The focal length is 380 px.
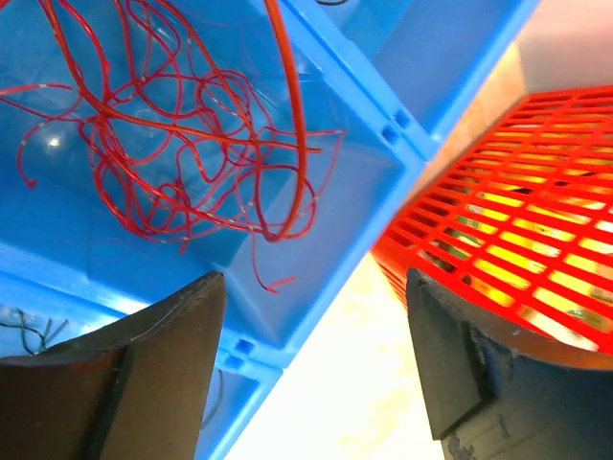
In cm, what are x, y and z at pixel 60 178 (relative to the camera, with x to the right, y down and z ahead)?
(-15.5, -3.2, 23.0)

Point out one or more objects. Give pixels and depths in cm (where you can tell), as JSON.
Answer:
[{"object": "cables", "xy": [183, 134]}, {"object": "blue bin", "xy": [116, 249], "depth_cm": 20.1}]

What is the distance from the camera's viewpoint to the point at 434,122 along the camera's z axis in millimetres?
222

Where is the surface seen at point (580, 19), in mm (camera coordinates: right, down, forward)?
(249, -195, 342)

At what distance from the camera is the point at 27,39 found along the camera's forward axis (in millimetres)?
202

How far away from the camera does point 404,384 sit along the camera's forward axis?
1.611 feet

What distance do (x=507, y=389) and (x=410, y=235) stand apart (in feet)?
0.888

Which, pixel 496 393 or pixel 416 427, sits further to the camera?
pixel 416 427

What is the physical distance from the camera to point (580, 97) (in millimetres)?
351

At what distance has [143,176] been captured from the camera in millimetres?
254

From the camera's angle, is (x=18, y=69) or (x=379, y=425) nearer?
(x=18, y=69)

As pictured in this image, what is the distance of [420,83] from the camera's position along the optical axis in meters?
0.249

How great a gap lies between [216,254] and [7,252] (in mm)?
165

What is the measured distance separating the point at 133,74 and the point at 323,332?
284 millimetres

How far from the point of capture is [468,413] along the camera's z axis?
86 mm

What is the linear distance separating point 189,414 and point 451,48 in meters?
0.254

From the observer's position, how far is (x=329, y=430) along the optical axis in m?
0.448

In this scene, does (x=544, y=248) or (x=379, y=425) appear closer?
(x=544, y=248)
